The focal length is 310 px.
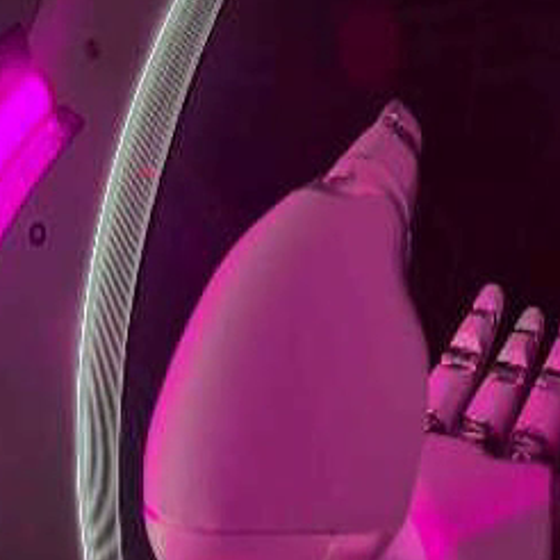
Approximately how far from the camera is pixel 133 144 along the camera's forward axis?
4.867 feet

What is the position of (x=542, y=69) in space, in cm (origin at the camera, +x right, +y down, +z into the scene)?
(61.8, -42.9, 49.8)

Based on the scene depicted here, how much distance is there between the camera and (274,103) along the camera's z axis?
109.5 cm

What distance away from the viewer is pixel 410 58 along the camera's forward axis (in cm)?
75.8

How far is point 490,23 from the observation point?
604mm

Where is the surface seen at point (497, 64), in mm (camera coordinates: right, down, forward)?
(532, -457, 584)

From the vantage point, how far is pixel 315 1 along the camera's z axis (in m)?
1.085

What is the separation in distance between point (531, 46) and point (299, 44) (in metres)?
0.837

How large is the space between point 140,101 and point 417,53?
4.590ft

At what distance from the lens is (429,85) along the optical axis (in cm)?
70.7

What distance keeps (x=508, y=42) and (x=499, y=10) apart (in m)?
0.112

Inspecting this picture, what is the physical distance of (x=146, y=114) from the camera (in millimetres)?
1518

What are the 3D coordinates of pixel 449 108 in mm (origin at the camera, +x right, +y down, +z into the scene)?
(411, -355, 653)

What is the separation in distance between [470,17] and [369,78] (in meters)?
0.346

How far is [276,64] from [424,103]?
66.7 cm

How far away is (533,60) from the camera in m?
0.516

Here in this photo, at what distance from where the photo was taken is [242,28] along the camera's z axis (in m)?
1.394

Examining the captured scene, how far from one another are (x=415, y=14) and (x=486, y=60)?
0.960 feet
